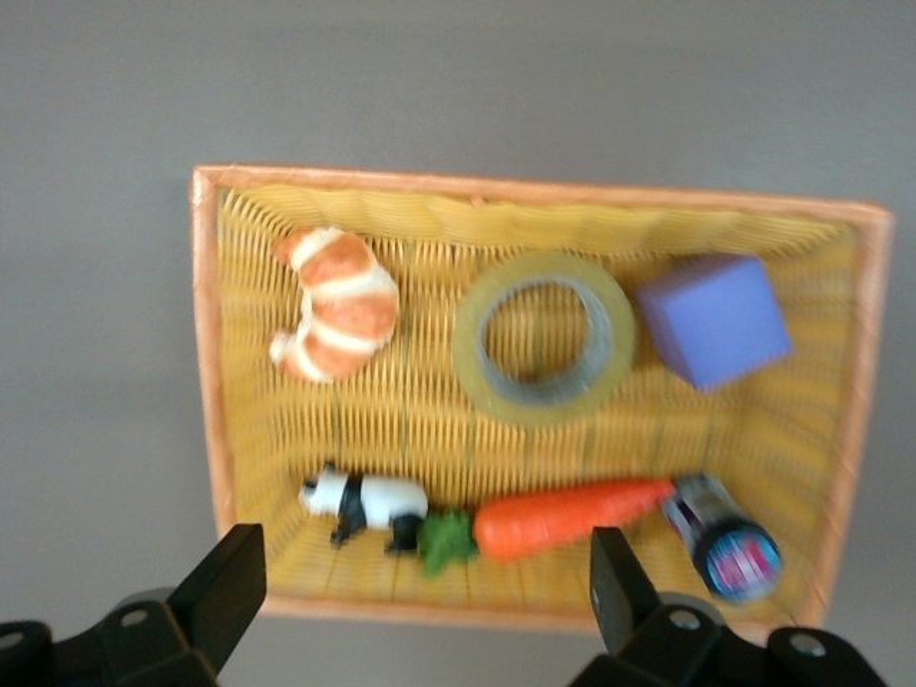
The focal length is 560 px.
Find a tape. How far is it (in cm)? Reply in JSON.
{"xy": [574, 392], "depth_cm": 35.3}
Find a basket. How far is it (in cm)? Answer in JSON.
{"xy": [780, 432], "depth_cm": 37.5}
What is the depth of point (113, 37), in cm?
35.1
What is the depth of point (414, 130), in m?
0.36
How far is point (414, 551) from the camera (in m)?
0.39
